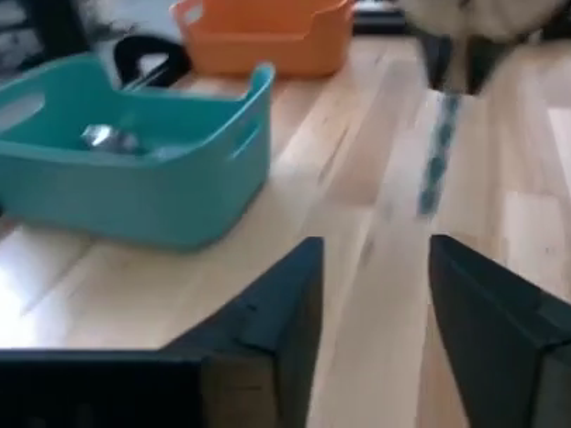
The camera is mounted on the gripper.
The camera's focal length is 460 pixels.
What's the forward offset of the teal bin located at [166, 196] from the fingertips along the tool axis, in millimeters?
It's 141 mm.
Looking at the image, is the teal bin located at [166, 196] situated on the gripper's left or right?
Easy: left.
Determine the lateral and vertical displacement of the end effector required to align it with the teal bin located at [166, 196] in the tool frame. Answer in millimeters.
It's 109 mm left and 41 mm down in the gripper's frame.
